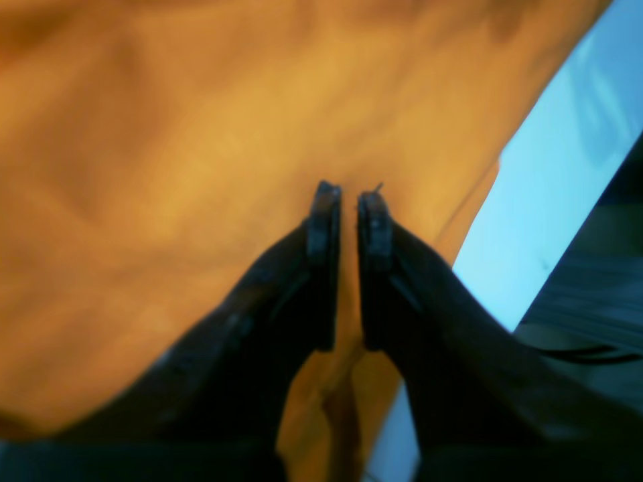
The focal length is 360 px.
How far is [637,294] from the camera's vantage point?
267mm

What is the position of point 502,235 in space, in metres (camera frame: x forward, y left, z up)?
(0.169, -0.087, 0.002)

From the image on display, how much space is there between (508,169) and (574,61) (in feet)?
0.231

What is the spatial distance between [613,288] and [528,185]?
194 millimetres

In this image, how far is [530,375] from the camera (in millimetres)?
52

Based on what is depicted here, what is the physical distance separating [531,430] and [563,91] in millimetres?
192

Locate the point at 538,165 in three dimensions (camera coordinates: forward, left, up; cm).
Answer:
(17.3, -10.8, 3.8)

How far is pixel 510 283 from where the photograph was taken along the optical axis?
0.560 feet

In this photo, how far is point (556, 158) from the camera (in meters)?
0.176

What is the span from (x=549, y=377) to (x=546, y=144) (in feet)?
0.528

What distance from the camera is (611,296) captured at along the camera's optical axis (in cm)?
28.3

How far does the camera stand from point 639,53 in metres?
0.189

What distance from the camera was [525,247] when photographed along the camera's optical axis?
0.568 feet

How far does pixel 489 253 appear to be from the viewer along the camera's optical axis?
16.7cm

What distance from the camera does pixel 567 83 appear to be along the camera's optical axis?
17.5 cm

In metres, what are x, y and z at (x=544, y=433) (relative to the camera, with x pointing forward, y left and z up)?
(0.043, -0.028, -0.024)

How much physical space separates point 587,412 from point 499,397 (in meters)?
0.011

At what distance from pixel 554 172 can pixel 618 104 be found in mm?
60
